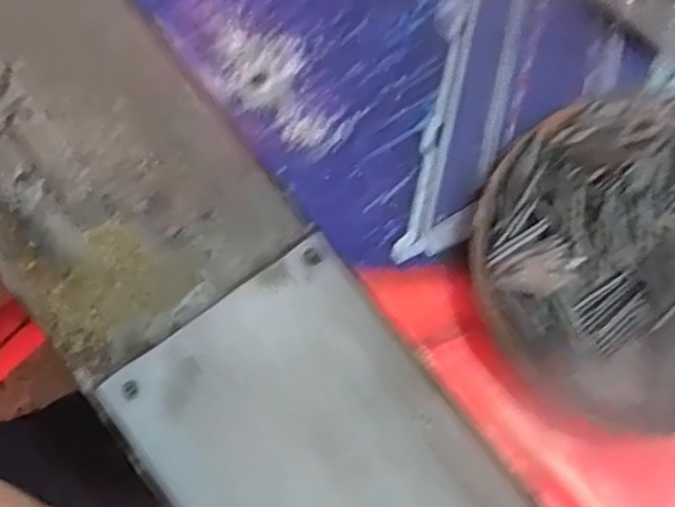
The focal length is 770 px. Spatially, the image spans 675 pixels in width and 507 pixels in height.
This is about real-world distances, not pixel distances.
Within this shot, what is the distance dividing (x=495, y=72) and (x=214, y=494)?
18.6 centimetres

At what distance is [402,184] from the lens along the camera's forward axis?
288 mm

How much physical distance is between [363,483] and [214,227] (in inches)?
4.28

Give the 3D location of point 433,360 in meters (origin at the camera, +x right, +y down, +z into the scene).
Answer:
(0.033, 0.037, 0.265)

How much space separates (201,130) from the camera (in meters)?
0.303

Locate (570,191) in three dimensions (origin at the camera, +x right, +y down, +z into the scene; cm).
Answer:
(8.0, -2.1, 26.2)

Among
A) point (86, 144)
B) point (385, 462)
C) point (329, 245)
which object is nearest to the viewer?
point (385, 462)

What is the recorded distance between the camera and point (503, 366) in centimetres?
25.9

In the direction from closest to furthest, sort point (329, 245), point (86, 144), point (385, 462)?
point (385, 462) < point (329, 245) < point (86, 144)

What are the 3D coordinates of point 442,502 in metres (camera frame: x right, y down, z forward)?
(0.035, 0.082, 0.247)

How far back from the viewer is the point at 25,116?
0.313 m

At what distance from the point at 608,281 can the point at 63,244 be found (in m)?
0.200

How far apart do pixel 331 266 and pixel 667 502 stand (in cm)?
13.9

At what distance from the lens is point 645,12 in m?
0.290

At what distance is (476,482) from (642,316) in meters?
0.081

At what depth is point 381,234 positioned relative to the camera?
0.283m

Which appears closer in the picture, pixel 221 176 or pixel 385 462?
pixel 385 462

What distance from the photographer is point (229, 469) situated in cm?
25.8

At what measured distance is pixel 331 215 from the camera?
0.940 feet

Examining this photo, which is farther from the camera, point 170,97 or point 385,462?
point 170,97

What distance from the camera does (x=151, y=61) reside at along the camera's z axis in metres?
0.313

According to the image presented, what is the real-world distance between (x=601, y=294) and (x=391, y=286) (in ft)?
0.240

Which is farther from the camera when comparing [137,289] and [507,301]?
[137,289]
